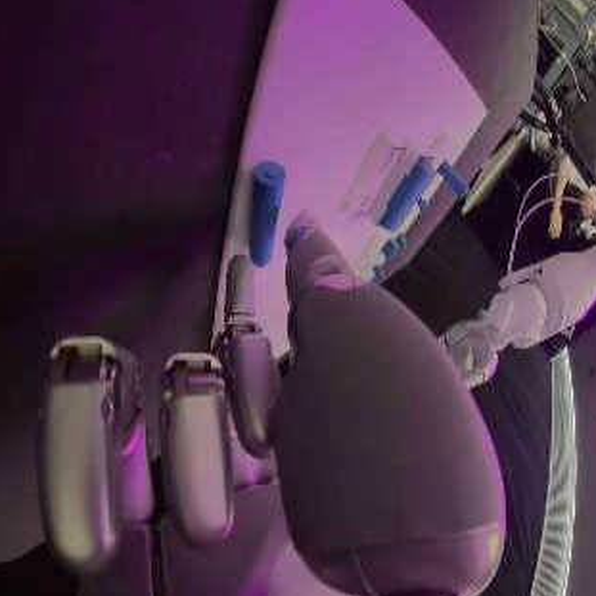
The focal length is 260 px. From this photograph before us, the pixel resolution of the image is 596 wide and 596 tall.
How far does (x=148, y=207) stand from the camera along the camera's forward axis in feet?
0.290

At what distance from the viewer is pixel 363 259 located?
341mm

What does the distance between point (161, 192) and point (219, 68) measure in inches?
1.67

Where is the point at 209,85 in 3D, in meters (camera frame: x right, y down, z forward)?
(-0.029, -0.058, 0.074)

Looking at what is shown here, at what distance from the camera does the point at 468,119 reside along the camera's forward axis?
0.822 ft

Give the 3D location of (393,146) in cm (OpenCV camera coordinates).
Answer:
(6.5, -8.4, 16.0)

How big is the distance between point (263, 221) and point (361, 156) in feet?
0.297

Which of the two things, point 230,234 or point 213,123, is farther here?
point 230,234

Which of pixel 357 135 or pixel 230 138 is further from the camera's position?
pixel 357 135

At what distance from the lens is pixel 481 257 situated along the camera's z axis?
2053 mm

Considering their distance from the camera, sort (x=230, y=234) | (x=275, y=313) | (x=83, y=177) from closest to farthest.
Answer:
1. (x=83, y=177)
2. (x=230, y=234)
3. (x=275, y=313)

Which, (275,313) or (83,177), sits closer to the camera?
(83,177)

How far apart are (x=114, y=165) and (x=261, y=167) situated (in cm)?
5.8

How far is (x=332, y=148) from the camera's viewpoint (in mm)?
137

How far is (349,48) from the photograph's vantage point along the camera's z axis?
95 mm

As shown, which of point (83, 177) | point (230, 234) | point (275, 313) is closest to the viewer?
point (83, 177)

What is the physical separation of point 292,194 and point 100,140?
0.100m

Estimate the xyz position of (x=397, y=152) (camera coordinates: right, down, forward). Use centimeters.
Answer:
(6.9, -8.3, 16.5)

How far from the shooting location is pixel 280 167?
0.107 meters

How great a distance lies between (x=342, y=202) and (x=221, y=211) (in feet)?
0.340

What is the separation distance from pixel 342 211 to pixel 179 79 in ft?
0.504

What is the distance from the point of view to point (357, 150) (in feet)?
0.508

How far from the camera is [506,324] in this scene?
1.141 feet
